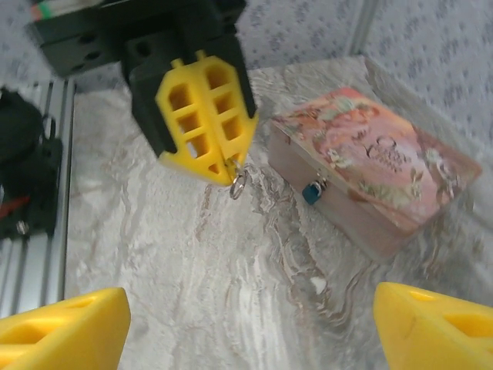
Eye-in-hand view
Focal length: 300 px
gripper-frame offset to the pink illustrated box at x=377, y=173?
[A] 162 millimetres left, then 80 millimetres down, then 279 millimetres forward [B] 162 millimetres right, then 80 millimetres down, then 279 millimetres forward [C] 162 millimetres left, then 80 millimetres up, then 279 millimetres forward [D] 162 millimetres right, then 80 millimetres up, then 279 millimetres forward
B
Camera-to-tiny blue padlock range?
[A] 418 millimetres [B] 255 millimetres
A
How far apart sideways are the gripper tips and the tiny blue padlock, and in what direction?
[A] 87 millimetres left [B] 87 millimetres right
B
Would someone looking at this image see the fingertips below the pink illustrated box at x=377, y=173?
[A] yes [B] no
A
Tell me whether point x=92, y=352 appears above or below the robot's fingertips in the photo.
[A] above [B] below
B
